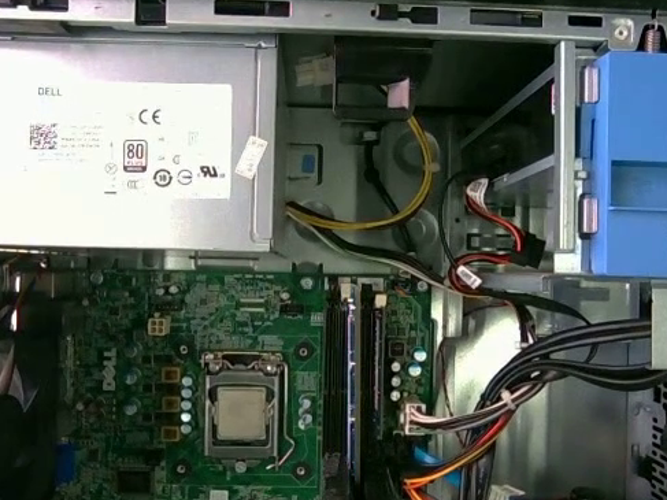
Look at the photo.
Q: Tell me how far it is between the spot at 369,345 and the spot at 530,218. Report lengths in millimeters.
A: 134mm
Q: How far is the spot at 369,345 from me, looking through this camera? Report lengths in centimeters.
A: 33.5cm
